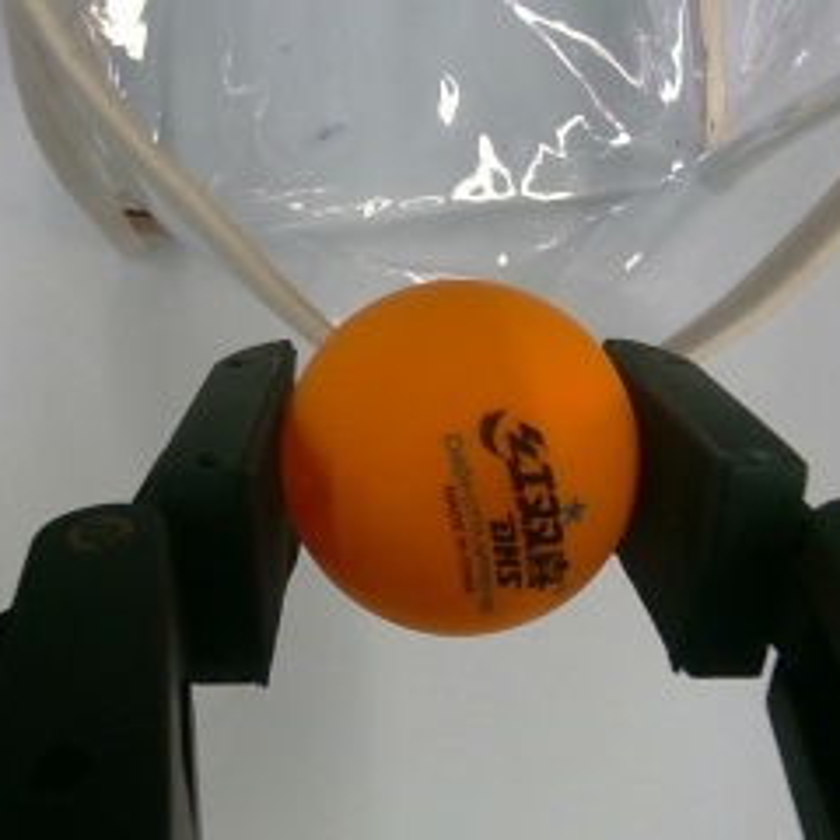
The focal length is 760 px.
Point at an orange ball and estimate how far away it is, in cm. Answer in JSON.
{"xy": [460, 435], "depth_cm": 8.1}
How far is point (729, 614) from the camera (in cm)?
8.0
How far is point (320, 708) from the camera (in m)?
0.345
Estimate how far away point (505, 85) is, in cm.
30.5
